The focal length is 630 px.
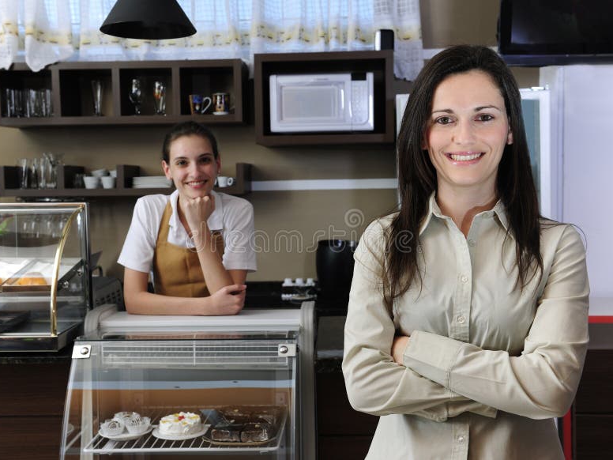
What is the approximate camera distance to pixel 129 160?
367 cm

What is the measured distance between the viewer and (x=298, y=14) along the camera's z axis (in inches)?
135

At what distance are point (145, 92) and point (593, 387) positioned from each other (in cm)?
270

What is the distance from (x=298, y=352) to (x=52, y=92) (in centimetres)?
230

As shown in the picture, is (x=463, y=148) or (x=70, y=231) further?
(x=70, y=231)

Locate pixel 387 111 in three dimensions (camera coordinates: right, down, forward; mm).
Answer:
(409, -597, 3189)

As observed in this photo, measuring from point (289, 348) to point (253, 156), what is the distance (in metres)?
1.99

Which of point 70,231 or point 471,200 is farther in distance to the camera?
point 70,231

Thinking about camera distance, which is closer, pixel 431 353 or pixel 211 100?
pixel 431 353

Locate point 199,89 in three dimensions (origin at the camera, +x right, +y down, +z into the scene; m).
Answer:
(-0.60, -0.79, 3.56)

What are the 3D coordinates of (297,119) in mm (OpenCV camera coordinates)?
(-46, -558, 3193)

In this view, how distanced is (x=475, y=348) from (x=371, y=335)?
206 millimetres

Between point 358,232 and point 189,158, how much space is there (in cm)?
140

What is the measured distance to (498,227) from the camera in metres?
1.31

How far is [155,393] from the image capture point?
1921 mm

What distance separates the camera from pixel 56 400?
210 centimetres

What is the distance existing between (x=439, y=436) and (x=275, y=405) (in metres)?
0.74

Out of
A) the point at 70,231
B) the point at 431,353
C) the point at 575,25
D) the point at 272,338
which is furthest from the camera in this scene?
the point at 575,25

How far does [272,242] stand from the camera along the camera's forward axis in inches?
145

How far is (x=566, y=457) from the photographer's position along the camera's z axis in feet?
7.61

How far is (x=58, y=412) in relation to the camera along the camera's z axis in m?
2.11

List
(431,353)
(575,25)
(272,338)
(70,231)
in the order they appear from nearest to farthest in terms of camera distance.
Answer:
1. (431,353)
2. (272,338)
3. (70,231)
4. (575,25)

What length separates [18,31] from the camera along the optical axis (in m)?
3.46
